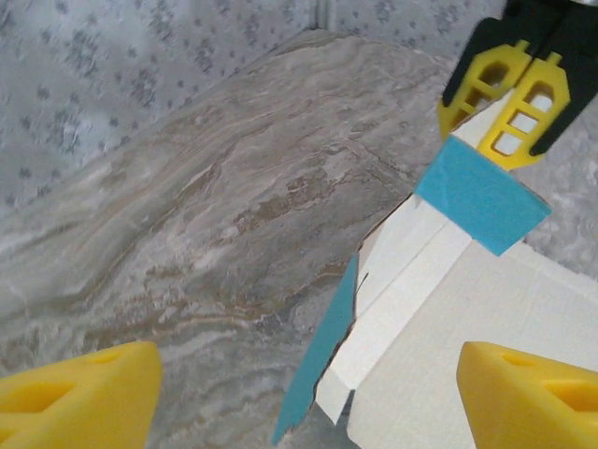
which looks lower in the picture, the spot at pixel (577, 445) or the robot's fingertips the spot at pixel (577, 445)
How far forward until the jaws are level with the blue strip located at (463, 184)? approx. 1.5 in
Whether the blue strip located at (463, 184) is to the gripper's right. yes
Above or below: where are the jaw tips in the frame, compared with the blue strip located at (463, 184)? below
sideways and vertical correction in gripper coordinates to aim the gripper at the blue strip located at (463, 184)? right by 1.8 in and up by 1.4 in
